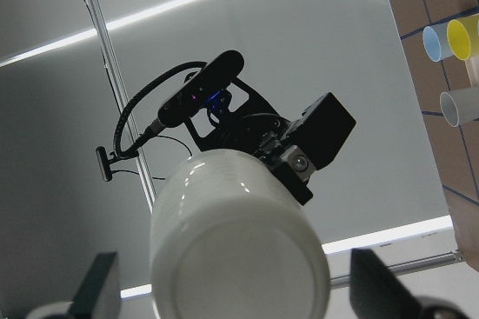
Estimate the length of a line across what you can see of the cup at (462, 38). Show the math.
True span: about 7.8 cm
Endpoints: (462, 17), (462, 59)
Span in pixels = 59 - 17 = 42 px
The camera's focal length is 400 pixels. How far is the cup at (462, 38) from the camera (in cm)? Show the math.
Depth = focal length * true span / span in pixels = 400 * 7.8 / 42 = 74.3 cm
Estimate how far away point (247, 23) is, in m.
2.485
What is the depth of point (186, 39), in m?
2.563
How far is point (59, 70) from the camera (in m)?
2.700
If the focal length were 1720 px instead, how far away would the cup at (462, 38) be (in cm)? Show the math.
Depth = focal length * true span / span in pixels = 1720 * 7.8 / 42 = 319.4 cm
